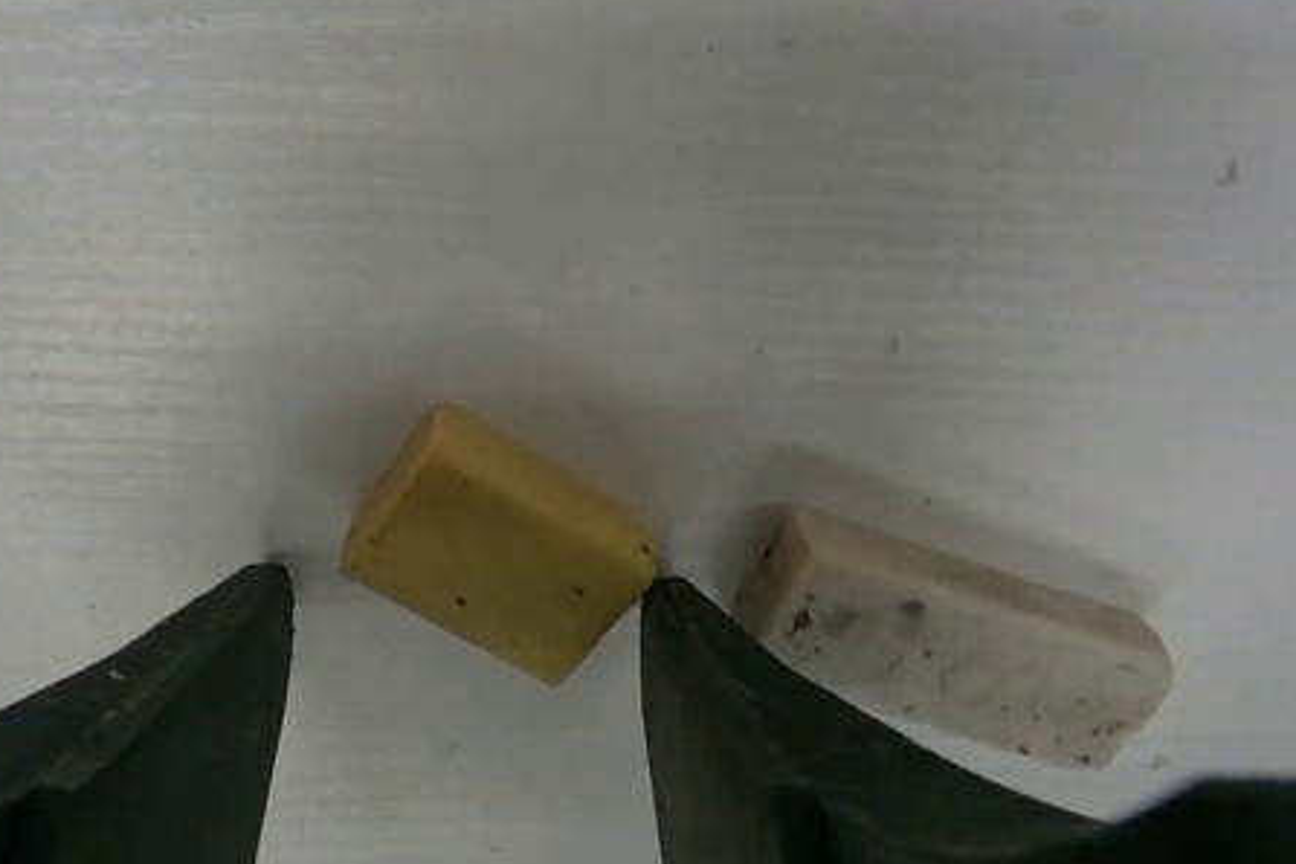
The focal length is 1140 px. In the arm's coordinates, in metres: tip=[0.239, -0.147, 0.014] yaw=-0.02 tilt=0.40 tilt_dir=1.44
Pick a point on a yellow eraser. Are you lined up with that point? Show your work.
Yellow eraser: pixel (476, 534)
Where the gripper would land: (460, 593)
Offset right in the picture ≈ 0.003 m
Offset up in the picture ≈ 0.015 m
Picture right, in the arm's axes = (cos(yaw), sin(yaw)) = (cos(-0.02), sin(-0.02)) = (1.000, -0.020)
Picture up, in the arm's axes = (-sin(yaw), cos(yaw)) = (0.020, 1.000)
Move = offset right * picture right + offset up * picture up = 0.003 * (1.000, -0.020) + 0.015 * (0.020, 1.000) = (0.003, 0.015) m
Goal = tip + move = (0.239, -0.147) + (0.003, 0.015) = (0.242, -0.132) m
Distance to move = sqrt(0.003^2 + 0.015^2) = 0.015 m
Lined up (within 0.02 m)? 0.015 < 0.02, so yes
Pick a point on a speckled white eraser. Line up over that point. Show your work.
Speckled white eraser: pixel (940, 642)
Where the gripper would land: (460, 593)
Offset right in the picture ≈ 0.061 m
Offset up in the picture ≈ -0.002 m
Picture right, in the arm's axes = (cos(yaw), sin(yaw)) = (cos(-0.02), sin(-0.02)) = (1.000, -0.020)
Picture up, in the arm's axes = (-sin(yaw), cos(yaw)) = (0.020, 1.000)
Move = offset right * picture right + offset up * picture up = 0.061 * (1.000, -0.020) + (-0.002) * (0.020, 1.000) = (0.061, -0.003) m
Goal = tip + move = (0.239, -0.147) + (0.061, -0.003) = (0.300, -0.150) m
Distance to move = sqrt(0.061^2 + (-0.003)^2) = 0.061 m
Already lined up (within 0.02 m)? 0.061 >= 0.02, so no
